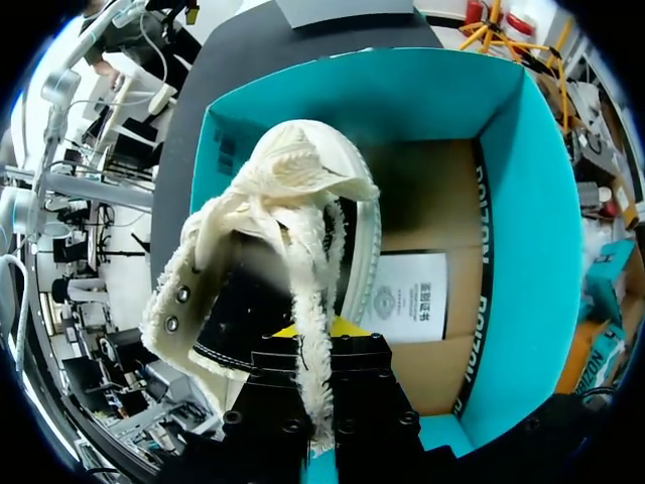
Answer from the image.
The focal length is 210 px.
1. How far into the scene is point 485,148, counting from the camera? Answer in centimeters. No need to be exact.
around 18 centimeters
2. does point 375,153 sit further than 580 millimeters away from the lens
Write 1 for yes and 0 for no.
0
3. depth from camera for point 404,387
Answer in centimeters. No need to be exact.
around 22 centimeters
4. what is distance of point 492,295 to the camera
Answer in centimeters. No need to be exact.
around 17 centimeters
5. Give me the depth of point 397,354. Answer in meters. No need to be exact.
around 0.23 meters
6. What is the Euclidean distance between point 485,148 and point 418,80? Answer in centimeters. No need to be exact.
around 12 centimeters
